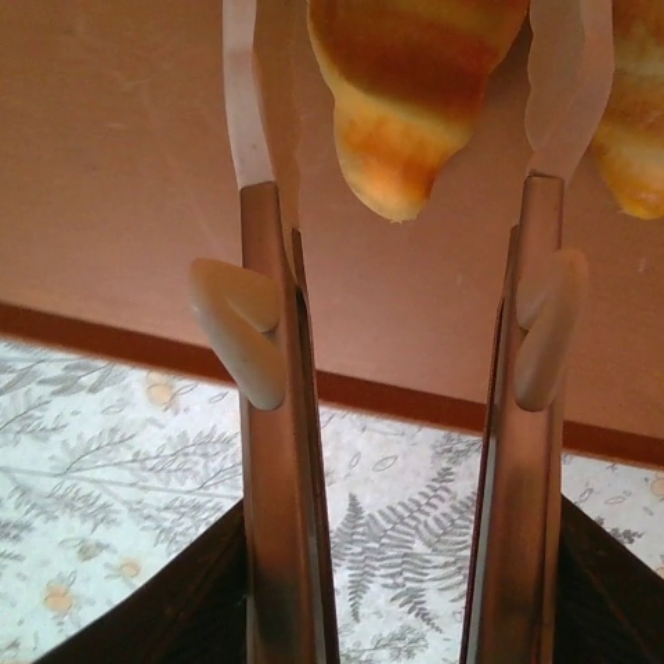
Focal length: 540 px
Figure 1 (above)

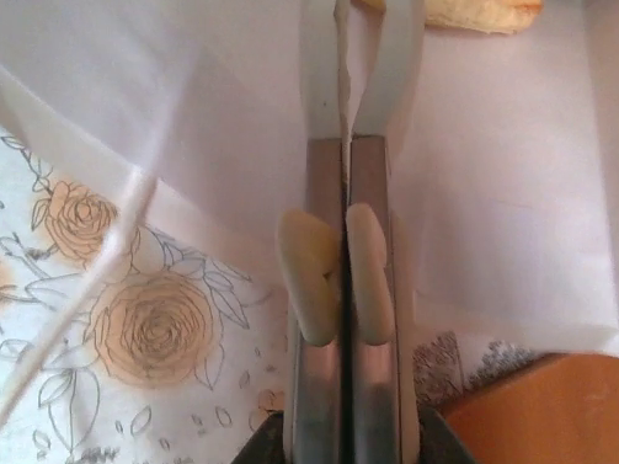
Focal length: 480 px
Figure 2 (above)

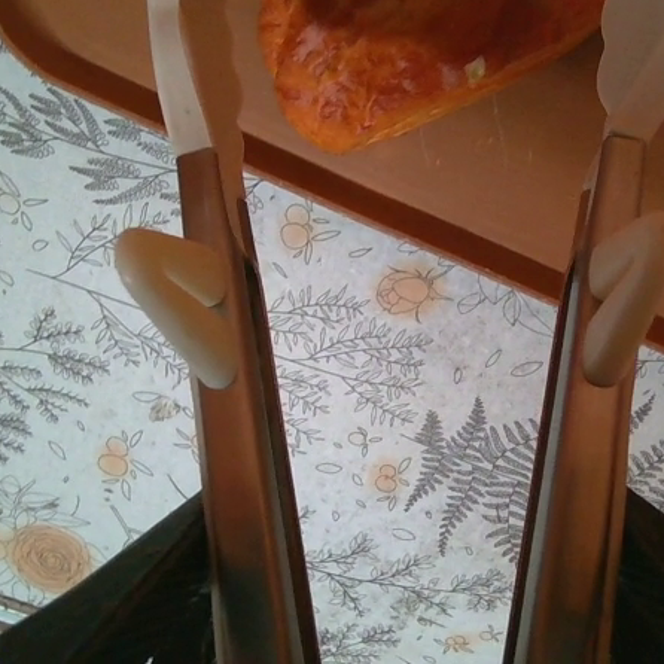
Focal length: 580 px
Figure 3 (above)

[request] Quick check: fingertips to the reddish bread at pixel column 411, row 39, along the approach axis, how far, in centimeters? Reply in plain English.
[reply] Ignoring sideways offset, the reddish bread at pixel column 411, row 39 is ahead of the fingertips along the approach axis by 9.1cm.
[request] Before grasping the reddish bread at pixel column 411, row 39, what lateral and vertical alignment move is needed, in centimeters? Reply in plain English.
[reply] Lining up the fingers on the reddish bread at pixel column 411, row 39 means moving them 0.1cm to the right and 6.7cm up.
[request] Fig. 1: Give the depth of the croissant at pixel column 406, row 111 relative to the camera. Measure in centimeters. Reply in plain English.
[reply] In camera coordinates, the croissant at pixel column 406, row 111 has a depth of 14.6cm.
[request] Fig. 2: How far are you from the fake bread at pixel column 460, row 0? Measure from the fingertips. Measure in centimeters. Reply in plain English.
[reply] Straight-line range from the fingertips to the fake bread at pixel column 460, row 0: 18.6cm.
